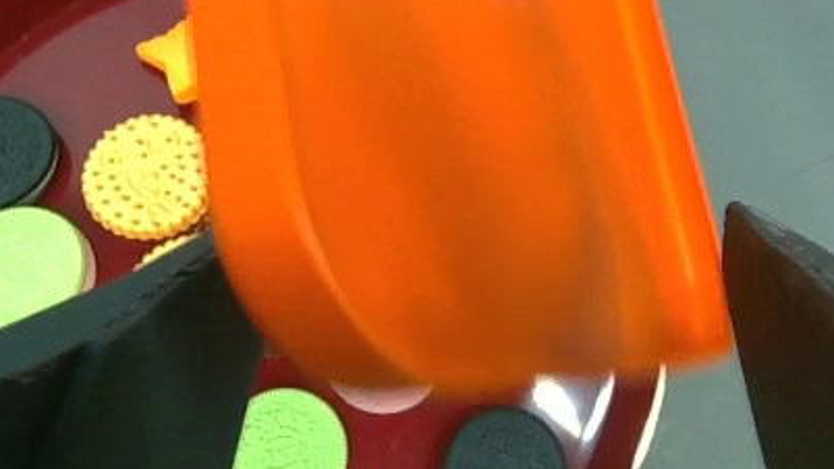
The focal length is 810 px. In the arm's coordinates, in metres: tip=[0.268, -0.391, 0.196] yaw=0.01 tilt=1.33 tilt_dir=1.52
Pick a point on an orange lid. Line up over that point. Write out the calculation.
Orange lid: at (554, 204)
Where the gripper would land: (494, 228)
Error right in the image ≈ 0.013 m
Error up in the image ≈ 0.009 m
Image right, in the arm's axes = (cos(yaw), sin(yaw)) = (cos(0.01), sin(0.01)) = (1.000, 0.010)
Image up, in the arm's axes = (-sin(yaw), cos(yaw)) = (-0.010, 1.000)
Move = error right × image right + error up × image up = 0.013 × (1.000, 0.010) + 0.009 × (-0.010, 1.000) = (0.013, 0.009) m
Goal = tip + move = (0.268, -0.391) + (0.013, 0.009) = (0.281, -0.382) m
Distance to move = √(0.013² + 0.009²) = 0.016 m
Already lined up (within 0.02 m)? 0.016 < 0.02, so yes
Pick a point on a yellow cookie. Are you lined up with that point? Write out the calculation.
Yellow cookie: at (144, 183)
Where the gripper would land: (494, 228)
Error right in the image ≈ -0.100 m
Error up in the image ≈ 0.064 m
Image right, in the arm's axes = (cos(yaw), sin(yaw)) = (cos(0.01), sin(0.01)) = (1.000, 0.010)
Image up, in the arm's axes = (-sin(yaw), cos(yaw)) = (-0.010, 1.000)
Move = error right × image right + error up × image up = -0.100 × (1.000, 0.010) + 0.064 × (-0.010, 1.000) = (-0.101, 0.063) m
Goal = tip + move = (0.268, -0.391) + (-0.101, 0.063) = (0.167, -0.328) m
Distance to move = √((-0.101)² + 0.063²) = 0.119 m
Lined up (within 0.02 m)? 0.119 ≥ 0.02, so no
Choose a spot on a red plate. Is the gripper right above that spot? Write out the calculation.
Red plate: at (48, 38)
Where the gripper would land: (494, 228)
Error right in the image ≈ -0.150 m
Error up in the image ≈ 0.126 m
Image right, in the arm's axes = (cos(yaw), sin(yaw)) = (cos(0.01), sin(0.01)) = (1.000, 0.010)
Image up, in the arm's axes = (-sin(yaw), cos(yaw)) = (-0.010, 1.000)
Move = error right × image right + error up × image up = -0.150 × (1.000, 0.010) + 0.126 × (-0.010, 1.000) = (-0.151, 0.124) m
Goal = tip + move = (0.268, -0.391) + (-0.151, 0.124) = (0.117, -0.267) m
Distance to move = √((-0.151)² + 0.124²) = 0.195 m
Lined up (within 0.02 m)? 0.195 ≥ 0.02, so no
